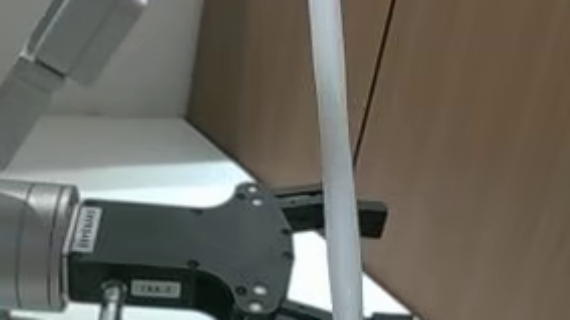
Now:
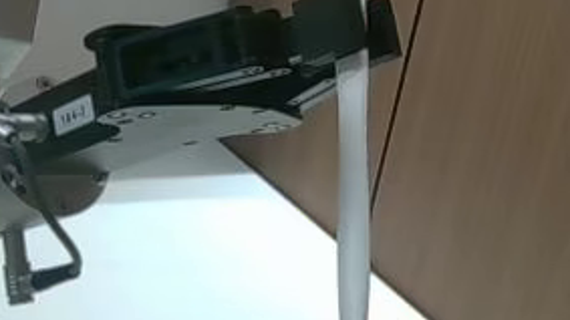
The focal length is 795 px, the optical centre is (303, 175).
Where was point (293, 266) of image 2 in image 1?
hidden
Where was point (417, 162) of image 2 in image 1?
[392, 147]
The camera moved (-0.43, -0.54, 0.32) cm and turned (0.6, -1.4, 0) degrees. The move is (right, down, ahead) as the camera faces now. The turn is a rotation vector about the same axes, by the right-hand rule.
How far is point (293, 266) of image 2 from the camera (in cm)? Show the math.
Same point in image 1: hidden, so can't triangulate
Depth by eye ≈ 72.8 cm
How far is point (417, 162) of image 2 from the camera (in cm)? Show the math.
Same point in image 1: (392, 147)
Lens distortion: small
Without the rotation = (392, 147) rotated by (-0.6, 1.4, 0) degrees = (412, 155)
Disparity in y = 155 - 162 = -7 px, too small to triangulate
Depth by eye ≈ 70.3 cm
